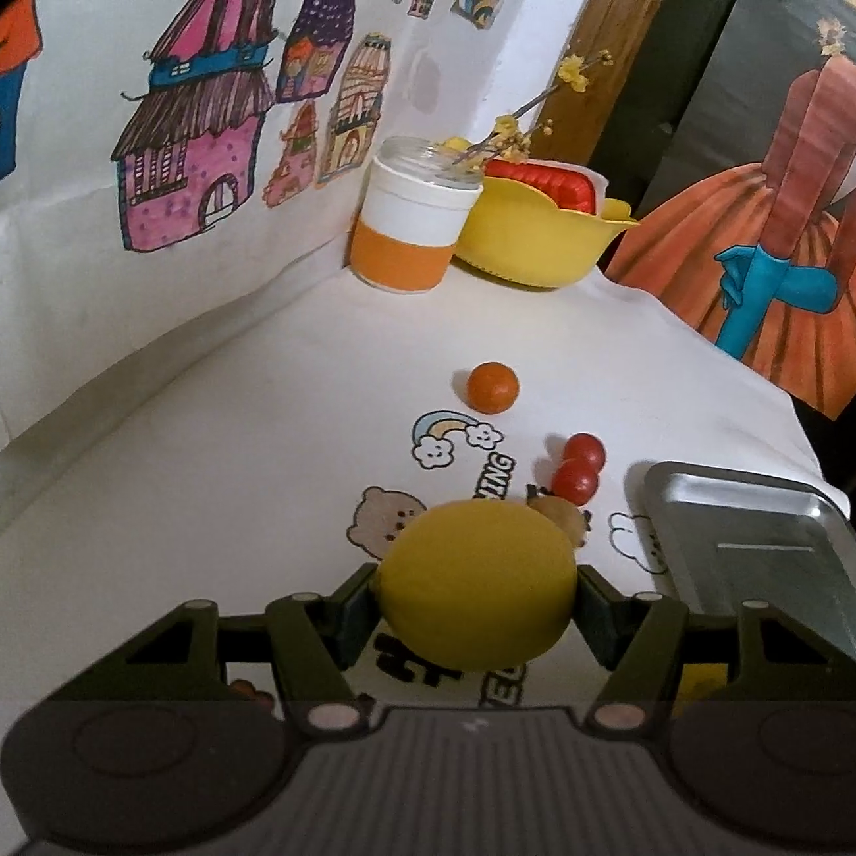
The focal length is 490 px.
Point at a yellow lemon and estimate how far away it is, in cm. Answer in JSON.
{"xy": [477, 583], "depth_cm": 12.5}
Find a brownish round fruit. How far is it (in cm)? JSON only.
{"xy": [492, 390], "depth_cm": 27.0}
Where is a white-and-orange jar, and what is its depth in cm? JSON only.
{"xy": [419, 203], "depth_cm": 30.1}
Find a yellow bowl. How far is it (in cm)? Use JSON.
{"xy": [517, 236], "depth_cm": 37.6}
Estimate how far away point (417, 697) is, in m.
0.152
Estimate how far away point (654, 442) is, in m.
0.326
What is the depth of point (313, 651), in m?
0.078
